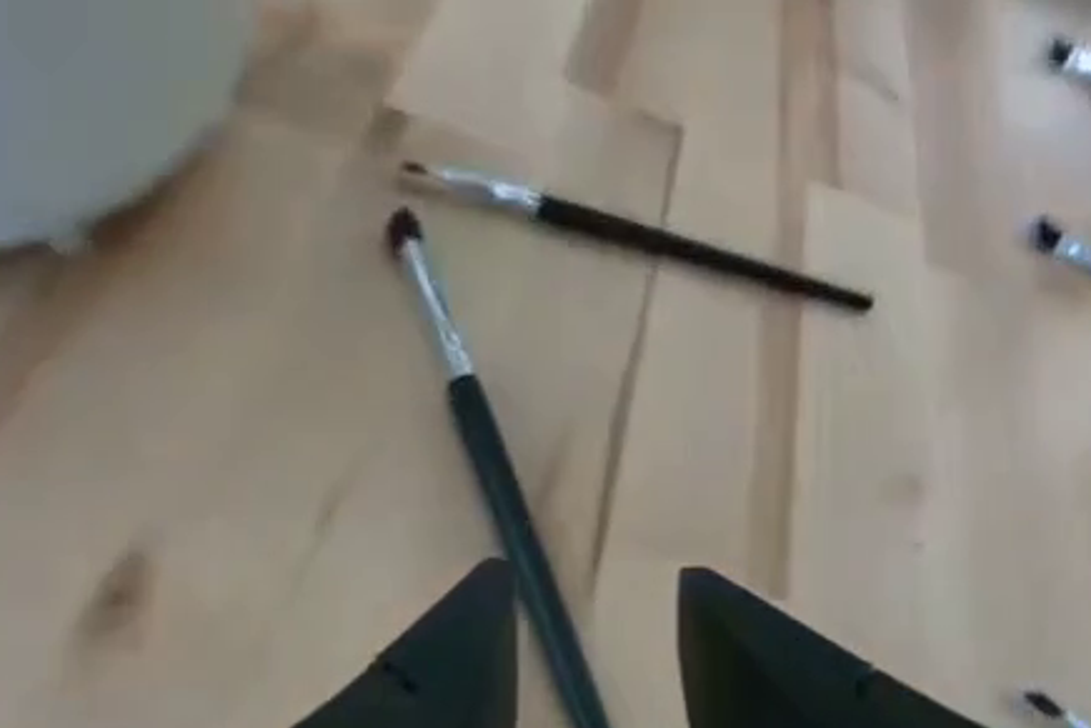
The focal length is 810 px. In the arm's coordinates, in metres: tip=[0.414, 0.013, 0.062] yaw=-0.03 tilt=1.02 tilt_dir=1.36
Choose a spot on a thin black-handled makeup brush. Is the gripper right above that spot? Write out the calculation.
Thin black-handled makeup brush: at (469, 401)
Where the gripper would land: (514, 719)
Gap right in the image ≈ -0.014 m
Gap up in the image ≈ 0.066 m
Image right, in the arm's axes = (cos(yaw), sin(yaw)) = (cos(-0.03), sin(-0.03)) = (1.000, -0.030)
Image up, in the arm's axes = (-sin(yaw), cos(yaw)) = (0.030, 1.000)
Move = gap right × image right + gap up × image up = -0.014 × (1.000, -0.030) + 0.066 × (0.030, 1.000) = (-0.012, 0.066) m
Goal = tip + move = (0.414, 0.013) + (-0.012, 0.066) = (0.402, 0.079) m
Distance to move = √((-0.012)² + 0.066²) = 0.067 m
Lined up (within 0.02 m)? 0.067 ≥ 0.02, so no
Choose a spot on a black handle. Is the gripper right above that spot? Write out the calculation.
Black handle: at (564, 213)
Where the gripper would land: (514, 719)
Gap right in the image ≈ 0.007 m
Gap up in the image ≈ 0.132 m
Image right, in the arm's axes = (cos(yaw), sin(yaw)) = (cos(-0.03), sin(-0.03)) = (1.000, -0.030)
Image up, in the arm's axes = (-sin(yaw), cos(yaw)) = (0.030, 1.000)
Move = gap right × image right + gap up × image up = 0.007 × (1.000, -0.030) + 0.132 × (0.030, 1.000) = (0.011, 0.132) m
Goal = tip + move = (0.414, 0.013) + (0.011, 0.132) = (0.425, 0.145) m
Distance to move = √(0.011² + 0.132²) = 0.132 m
Lined up (within 0.02 m)? 0.132 ≥ 0.02, so no
